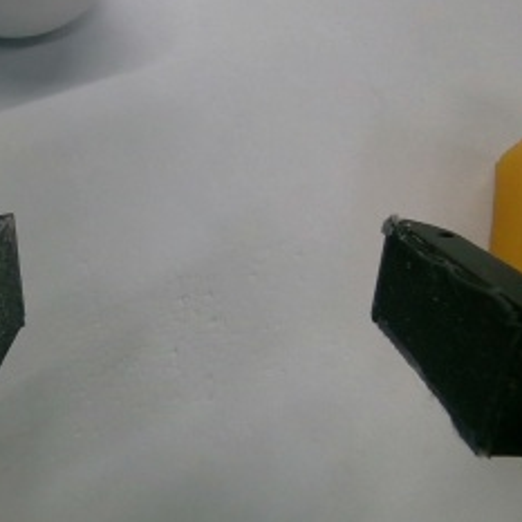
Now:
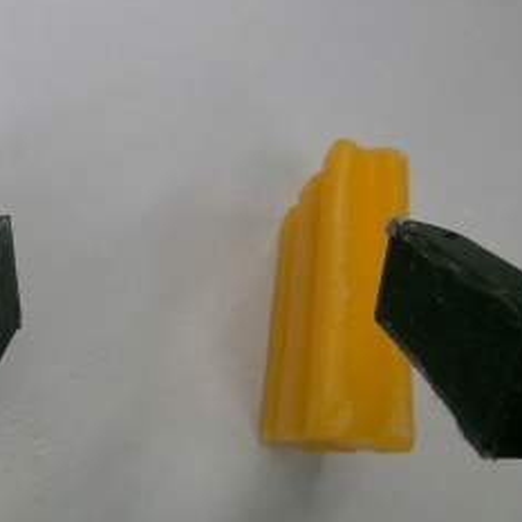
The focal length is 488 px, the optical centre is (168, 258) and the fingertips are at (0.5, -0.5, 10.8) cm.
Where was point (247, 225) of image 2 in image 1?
[459, 154]
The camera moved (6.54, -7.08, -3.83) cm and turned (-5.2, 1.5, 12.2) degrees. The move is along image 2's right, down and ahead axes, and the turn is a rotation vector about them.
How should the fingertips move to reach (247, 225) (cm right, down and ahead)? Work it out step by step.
Match in image 1: (459, 154)
Lens distortion: small
With the camera's turn undone = (459, 154) rotated by (5.2, -1.5, -12.2) degrees = (417, 49)
Parallax in y = 49 - 225 = -176 px
Pixels from centre = 49 - 258 = -209 px
Depth = (focal length × move down - pixels from centre × move ahead) / parallax = (488 × (-7.08) - (-209) × (-3.83)) / (-176) = (-3455.04 - 800.47) / (-176) = -4255.51 / (-176) = 24.2 cm
Right of the camera = (x - centre x) × depth / focal length = (247 - 168) × 24.2 / 488 = 3.9 cm
Down from the camera = (y - centre y) × depth / focal length = (225 - 258) × 24.2 / 488 = -1.6 cm
Offset = (right, down, depth) - fingertips = (3.9, -1.6, 24.2) - (0.5, -0.5, 10.8) = (3.4, -1.1, 13.4) cm
Between the fingers? no
